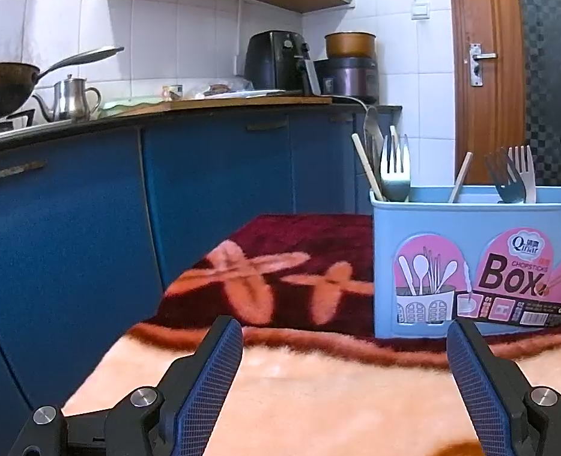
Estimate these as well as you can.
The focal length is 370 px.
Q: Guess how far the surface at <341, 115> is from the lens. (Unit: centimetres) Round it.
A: about 122 cm
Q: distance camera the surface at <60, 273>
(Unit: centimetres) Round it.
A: about 58 cm
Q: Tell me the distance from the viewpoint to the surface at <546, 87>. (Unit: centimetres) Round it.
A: about 109 cm
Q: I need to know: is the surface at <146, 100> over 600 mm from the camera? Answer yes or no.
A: yes
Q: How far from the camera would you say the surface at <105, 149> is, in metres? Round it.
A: about 0.62 m
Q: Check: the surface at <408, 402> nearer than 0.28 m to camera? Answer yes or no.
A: yes
